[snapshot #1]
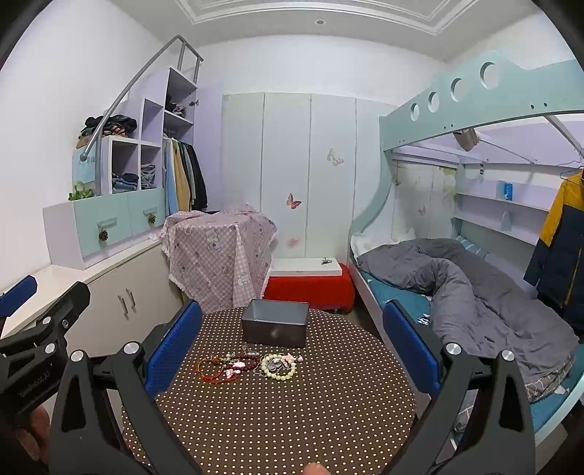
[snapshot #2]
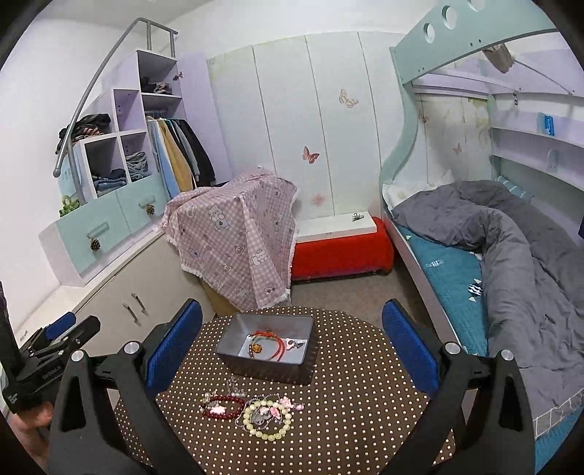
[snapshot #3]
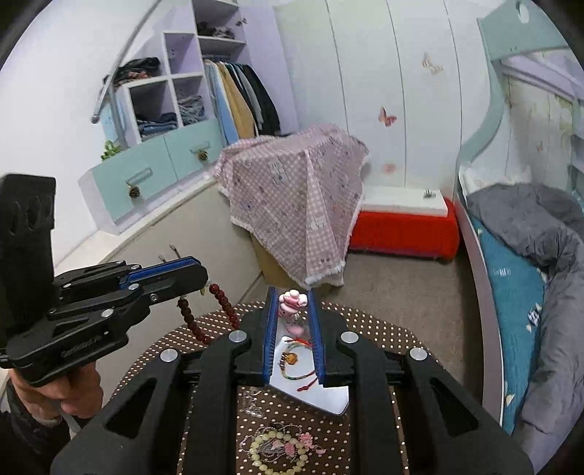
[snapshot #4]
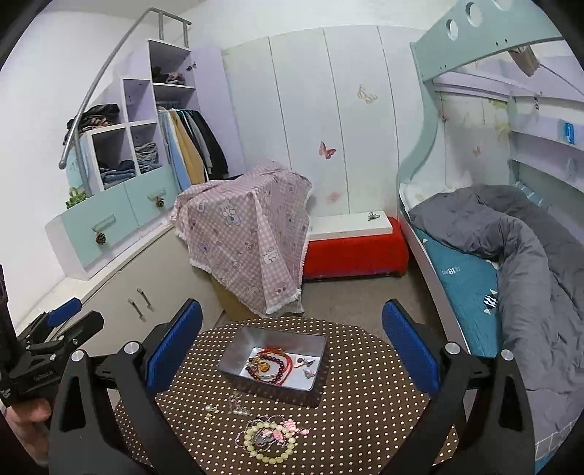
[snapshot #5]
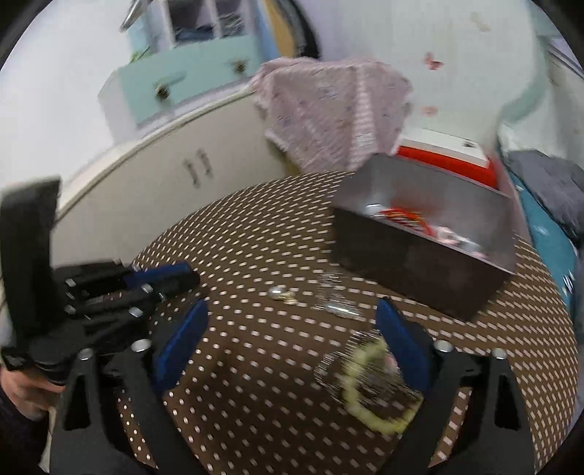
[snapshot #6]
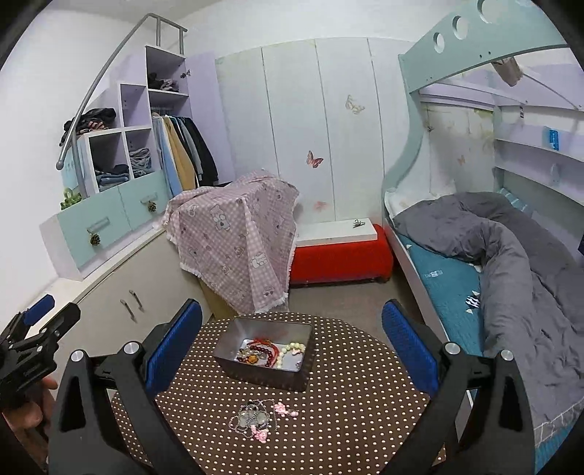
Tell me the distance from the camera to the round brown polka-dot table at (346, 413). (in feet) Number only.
0.8
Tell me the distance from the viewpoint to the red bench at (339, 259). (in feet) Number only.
4.9
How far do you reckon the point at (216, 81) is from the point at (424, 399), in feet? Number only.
6.4
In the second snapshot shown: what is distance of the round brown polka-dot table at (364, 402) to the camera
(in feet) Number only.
0.8
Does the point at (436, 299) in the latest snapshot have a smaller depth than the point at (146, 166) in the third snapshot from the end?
Yes.
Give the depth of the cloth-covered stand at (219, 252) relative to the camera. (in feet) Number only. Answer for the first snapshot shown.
4.0
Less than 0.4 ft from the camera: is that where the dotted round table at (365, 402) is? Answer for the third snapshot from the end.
No.
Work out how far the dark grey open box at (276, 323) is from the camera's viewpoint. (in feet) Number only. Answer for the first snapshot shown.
1.5
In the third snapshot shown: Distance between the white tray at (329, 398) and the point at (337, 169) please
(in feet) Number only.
3.5
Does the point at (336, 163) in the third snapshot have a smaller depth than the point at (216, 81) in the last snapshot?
Yes.
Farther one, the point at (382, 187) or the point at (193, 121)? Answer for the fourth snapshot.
point at (382, 187)
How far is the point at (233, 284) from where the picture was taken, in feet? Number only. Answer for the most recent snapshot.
3.8
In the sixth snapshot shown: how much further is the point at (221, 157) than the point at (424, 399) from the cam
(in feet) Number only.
4.4
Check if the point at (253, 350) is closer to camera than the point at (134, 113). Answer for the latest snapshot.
Yes.
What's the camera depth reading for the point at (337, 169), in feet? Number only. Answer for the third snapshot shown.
3.6
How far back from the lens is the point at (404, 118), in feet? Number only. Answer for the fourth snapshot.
4.2
